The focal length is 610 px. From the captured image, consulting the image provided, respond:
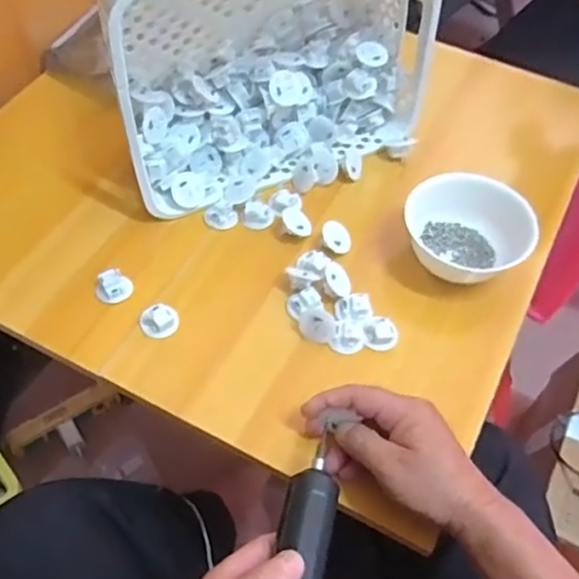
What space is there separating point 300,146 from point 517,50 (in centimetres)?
84.7

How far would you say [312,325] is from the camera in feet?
1.723

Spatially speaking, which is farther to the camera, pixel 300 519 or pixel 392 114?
pixel 392 114

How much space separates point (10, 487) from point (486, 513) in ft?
1.812

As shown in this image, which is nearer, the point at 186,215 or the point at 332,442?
the point at 332,442

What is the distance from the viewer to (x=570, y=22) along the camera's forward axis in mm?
1186

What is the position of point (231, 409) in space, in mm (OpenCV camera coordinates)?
(-48, 99, 493)

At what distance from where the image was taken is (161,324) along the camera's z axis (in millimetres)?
525

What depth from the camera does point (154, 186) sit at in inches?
24.00

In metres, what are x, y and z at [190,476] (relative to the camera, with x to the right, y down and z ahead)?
(-0.144, 0.271, 0.858)

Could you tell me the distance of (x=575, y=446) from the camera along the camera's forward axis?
78.8cm

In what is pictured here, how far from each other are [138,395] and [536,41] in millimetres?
1113

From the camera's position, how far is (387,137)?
686mm

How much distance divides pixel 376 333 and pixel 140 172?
257 millimetres

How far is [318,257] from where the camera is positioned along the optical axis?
57.6cm

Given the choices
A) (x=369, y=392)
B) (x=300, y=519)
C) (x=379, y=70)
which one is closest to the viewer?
(x=300, y=519)

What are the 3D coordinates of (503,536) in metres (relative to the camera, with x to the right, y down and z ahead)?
(0.135, 0.156, 0.382)

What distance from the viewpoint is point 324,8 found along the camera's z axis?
663mm

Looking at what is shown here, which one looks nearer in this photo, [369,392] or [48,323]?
[369,392]

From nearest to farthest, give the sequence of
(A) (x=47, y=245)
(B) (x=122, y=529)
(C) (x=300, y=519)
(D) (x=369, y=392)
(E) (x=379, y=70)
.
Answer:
(C) (x=300, y=519), (D) (x=369, y=392), (B) (x=122, y=529), (A) (x=47, y=245), (E) (x=379, y=70)

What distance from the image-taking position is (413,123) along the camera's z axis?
0.675 metres

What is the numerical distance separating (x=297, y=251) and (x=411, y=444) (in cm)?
23.9

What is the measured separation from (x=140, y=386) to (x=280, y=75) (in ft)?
1.080
